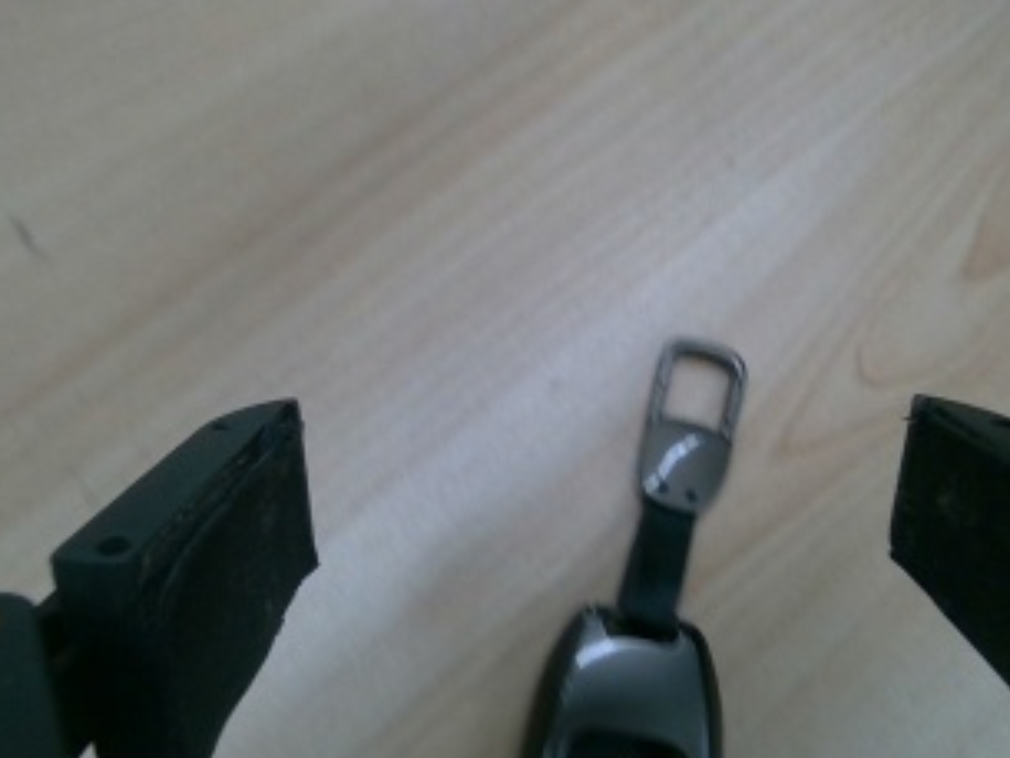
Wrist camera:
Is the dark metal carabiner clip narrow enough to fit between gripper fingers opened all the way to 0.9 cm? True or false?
False
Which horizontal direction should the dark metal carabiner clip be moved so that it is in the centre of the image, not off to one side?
left
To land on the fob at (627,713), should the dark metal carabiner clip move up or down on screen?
down
